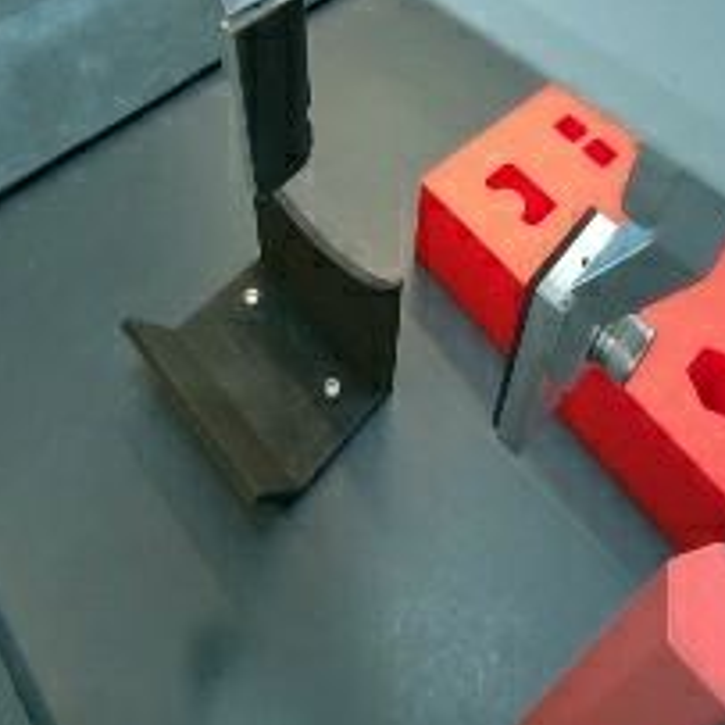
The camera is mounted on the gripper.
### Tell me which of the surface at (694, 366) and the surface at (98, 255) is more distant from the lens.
I'd go with the surface at (98, 255).

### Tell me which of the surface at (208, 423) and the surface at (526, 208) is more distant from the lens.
I'd go with the surface at (526, 208).

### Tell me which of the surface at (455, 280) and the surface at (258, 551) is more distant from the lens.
I'd go with the surface at (455, 280).

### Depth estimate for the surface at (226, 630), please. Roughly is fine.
About 28 centimeters from the camera.

